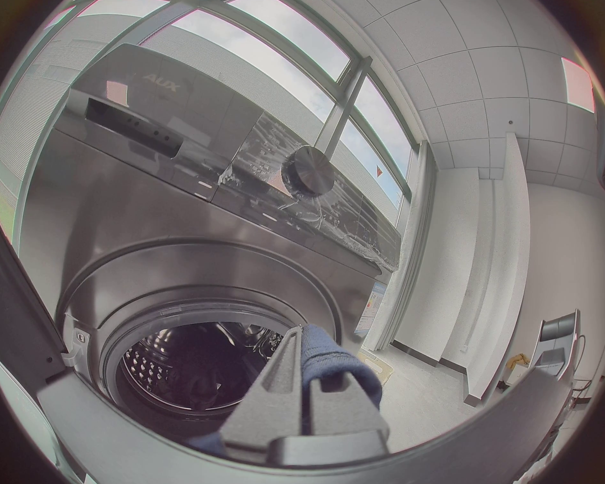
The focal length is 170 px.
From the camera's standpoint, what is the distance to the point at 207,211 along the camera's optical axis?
0.14 metres

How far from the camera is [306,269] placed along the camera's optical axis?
20.7cm

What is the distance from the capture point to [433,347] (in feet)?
5.10

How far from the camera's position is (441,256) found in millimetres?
1866

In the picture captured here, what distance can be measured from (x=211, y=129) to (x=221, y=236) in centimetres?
10.0

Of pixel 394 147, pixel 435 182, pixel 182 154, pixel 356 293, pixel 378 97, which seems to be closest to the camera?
pixel 182 154

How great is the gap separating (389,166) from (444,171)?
1.49m

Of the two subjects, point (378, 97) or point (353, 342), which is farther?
point (378, 97)

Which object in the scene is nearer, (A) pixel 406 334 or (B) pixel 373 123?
(B) pixel 373 123

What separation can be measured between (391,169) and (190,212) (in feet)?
6.73

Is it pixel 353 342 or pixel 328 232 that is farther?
pixel 353 342

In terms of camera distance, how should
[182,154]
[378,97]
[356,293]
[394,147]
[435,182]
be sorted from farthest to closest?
1. [435,182]
2. [394,147]
3. [378,97]
4. [356,293]
5. [182,154]

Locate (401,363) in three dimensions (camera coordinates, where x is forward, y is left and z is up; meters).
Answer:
(1.400, -1.087, -1.339)

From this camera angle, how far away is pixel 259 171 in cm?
14.9

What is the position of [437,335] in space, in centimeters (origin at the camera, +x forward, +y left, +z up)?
(158.0, -172.2, -119.2)

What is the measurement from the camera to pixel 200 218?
133 millimetres

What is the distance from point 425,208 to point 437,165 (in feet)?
3.51

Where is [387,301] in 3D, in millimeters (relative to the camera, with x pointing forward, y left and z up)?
(1641, -931, -646)

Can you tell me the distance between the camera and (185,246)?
132mm

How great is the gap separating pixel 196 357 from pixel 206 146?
44.9cm

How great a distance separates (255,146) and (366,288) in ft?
0.94

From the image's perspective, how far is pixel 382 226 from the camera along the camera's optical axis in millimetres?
294

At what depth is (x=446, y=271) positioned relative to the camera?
1771mm
